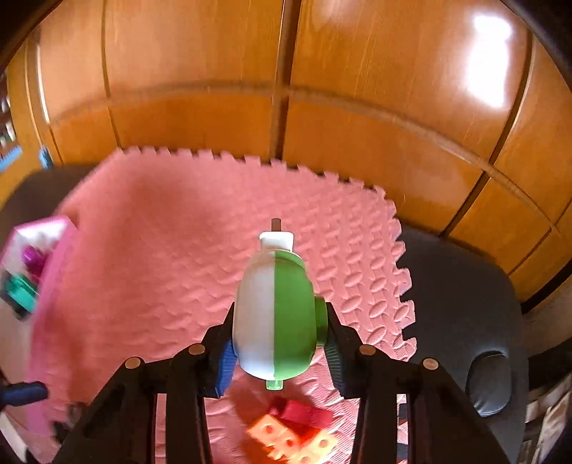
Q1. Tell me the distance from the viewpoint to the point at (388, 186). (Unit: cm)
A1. 35.3 cm

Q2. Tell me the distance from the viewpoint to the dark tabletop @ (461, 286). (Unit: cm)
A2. 27.7 cm

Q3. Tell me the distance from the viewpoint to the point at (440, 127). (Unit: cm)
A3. 24.0 cm

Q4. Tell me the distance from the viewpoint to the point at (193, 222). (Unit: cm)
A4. 26.1 cm

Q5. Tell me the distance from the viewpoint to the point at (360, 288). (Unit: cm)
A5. 23.1 cm

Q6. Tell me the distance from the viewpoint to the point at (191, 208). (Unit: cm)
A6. 27.5 cm

